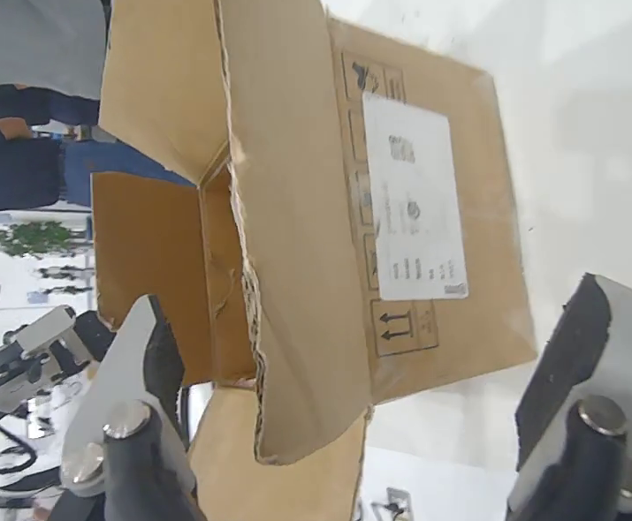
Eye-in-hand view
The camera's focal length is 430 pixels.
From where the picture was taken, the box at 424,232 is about 0.26 m away.
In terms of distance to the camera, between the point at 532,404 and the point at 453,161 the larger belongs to the point at 453,161.
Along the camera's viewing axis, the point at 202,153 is 0.46 m out.
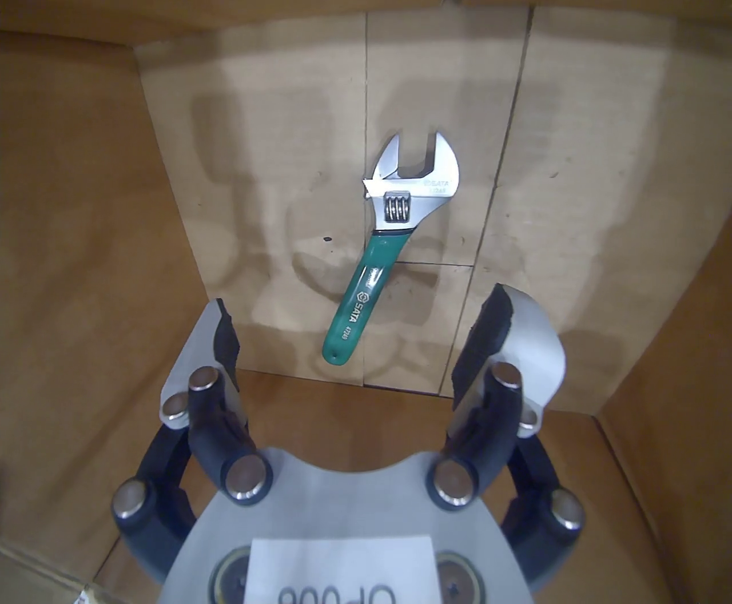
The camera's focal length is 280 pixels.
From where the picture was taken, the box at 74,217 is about 0.11 m away.
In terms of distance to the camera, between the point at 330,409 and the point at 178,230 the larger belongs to the point at 330,409.
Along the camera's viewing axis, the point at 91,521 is 0.12 m out.
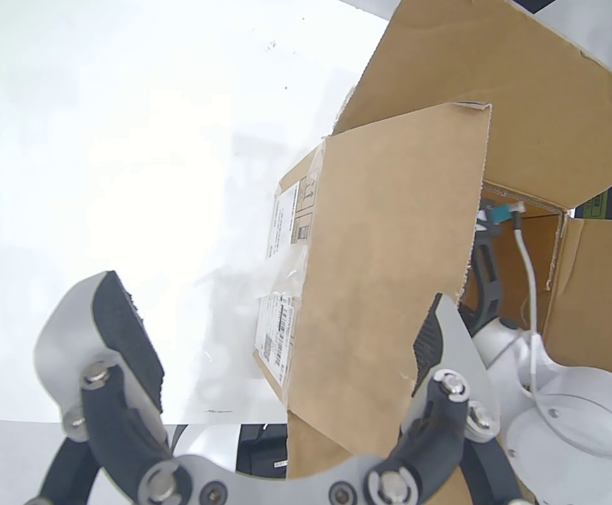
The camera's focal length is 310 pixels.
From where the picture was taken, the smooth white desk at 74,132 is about 0.33 m away.
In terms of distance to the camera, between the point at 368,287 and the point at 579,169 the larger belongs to the point at 579,169.
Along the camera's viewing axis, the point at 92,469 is 0.07 m out.
